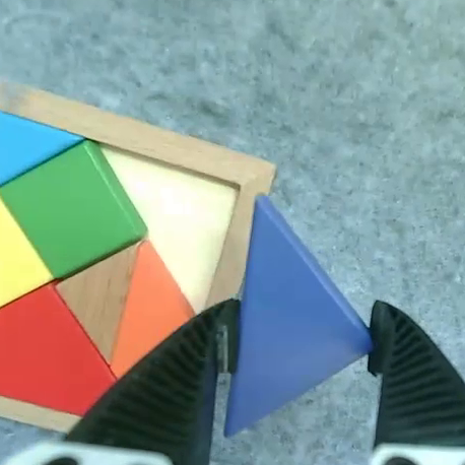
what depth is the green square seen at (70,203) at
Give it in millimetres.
Maybe 152mm.
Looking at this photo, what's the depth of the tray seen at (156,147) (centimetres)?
The depth is 15.0cm.
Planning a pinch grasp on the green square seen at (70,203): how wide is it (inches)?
Best guess: 1.4in.
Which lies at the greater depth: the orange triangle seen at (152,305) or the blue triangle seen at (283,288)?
The more distant is the orange triangle.
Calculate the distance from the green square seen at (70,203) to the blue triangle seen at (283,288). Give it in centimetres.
8.7cm or so.
